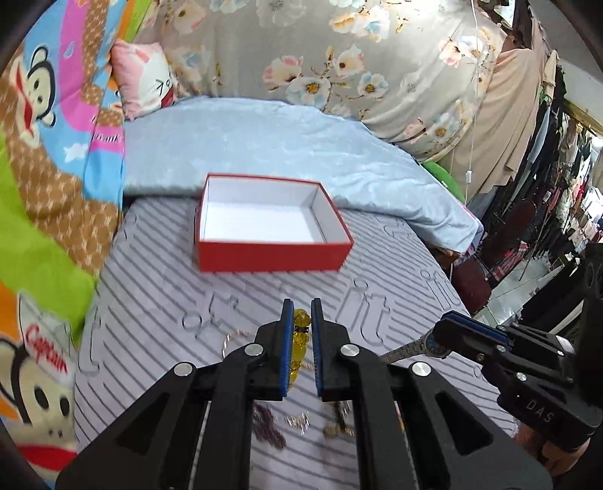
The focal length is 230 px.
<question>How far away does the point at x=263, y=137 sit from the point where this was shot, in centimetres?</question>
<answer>68.0 centimetres</answer>
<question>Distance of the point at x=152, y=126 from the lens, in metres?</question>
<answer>0.567 metres</answer>
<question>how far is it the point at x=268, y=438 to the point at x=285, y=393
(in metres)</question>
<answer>0.194 metres</answer>
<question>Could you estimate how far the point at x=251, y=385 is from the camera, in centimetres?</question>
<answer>6.8 centimetres</answer>
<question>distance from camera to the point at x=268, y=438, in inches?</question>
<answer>7.1 inches</answer>
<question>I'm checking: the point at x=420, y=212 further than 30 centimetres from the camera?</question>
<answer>yes</answer>
